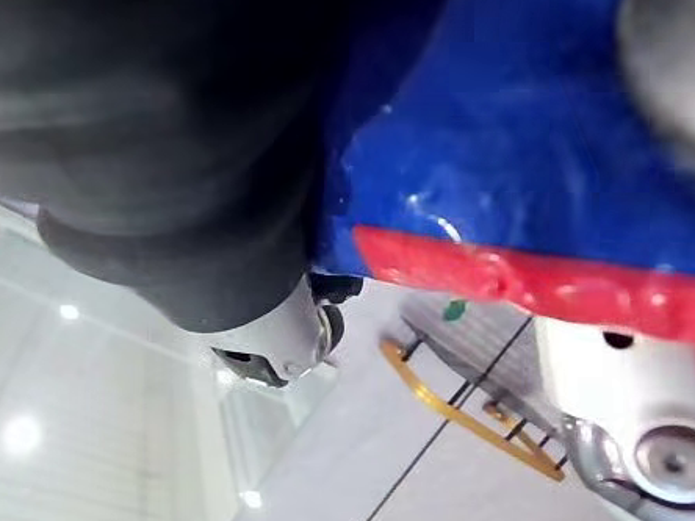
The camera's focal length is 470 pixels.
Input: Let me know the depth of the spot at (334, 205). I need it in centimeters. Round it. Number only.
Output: 8
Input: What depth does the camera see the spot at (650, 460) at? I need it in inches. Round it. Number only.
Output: 3
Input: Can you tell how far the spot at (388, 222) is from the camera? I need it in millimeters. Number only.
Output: 71
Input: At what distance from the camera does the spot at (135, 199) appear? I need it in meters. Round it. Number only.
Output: 0.06
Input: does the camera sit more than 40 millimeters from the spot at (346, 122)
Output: yes
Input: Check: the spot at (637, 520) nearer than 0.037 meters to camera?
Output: no
